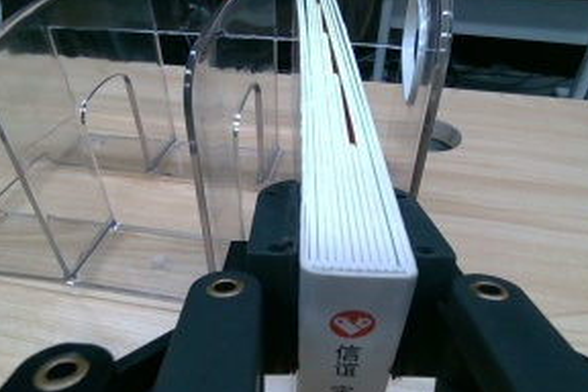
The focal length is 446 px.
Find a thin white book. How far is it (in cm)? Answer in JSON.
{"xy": [343, 146], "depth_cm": 9.8}
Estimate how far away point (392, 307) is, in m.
0.074
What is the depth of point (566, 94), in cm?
173.1
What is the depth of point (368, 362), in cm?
8.1
